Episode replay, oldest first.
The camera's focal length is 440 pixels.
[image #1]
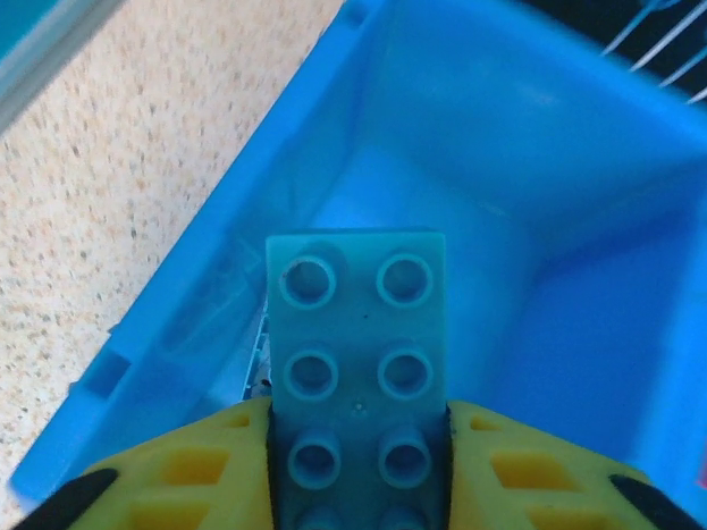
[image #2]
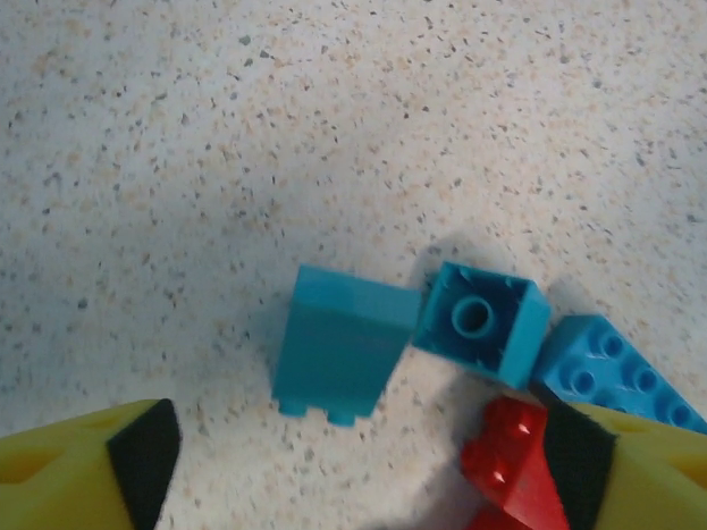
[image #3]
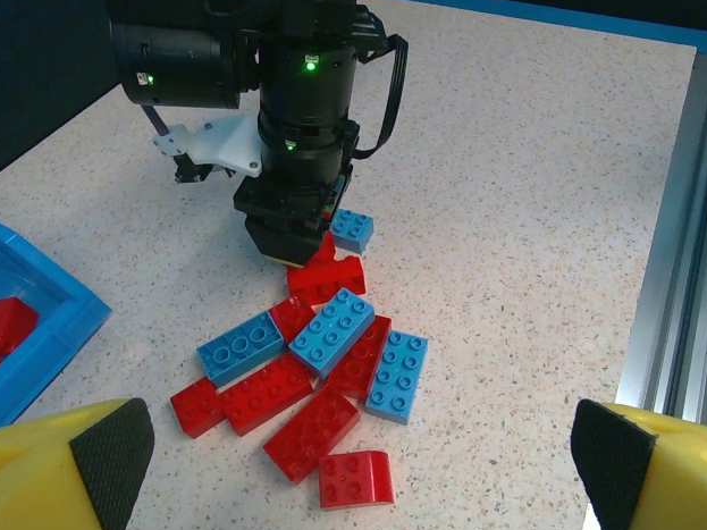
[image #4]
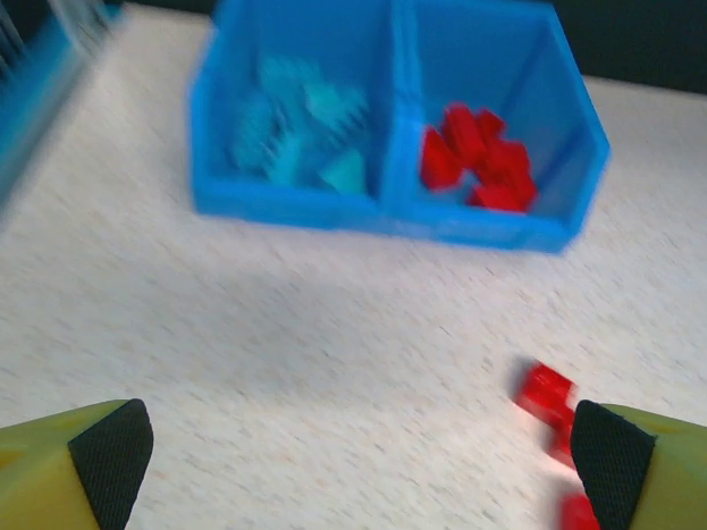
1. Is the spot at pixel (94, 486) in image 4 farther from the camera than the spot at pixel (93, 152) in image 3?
no
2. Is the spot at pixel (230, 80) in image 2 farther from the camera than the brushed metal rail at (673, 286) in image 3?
no
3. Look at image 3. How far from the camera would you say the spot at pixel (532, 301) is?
~0.373 m
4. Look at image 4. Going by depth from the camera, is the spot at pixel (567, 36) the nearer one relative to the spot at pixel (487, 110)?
no
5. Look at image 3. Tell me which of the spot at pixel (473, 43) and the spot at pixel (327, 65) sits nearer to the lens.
the spot at pixel (327, 65)
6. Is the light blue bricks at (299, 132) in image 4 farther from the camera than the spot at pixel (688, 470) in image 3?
yes
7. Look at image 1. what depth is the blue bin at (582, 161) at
~0.187 m
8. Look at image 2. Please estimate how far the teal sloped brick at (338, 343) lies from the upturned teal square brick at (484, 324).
~0.053 m
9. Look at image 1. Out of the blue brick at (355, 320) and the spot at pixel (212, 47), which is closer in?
the blue brick at (355, 320)
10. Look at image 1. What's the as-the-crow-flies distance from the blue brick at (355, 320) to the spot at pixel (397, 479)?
~0.028 m
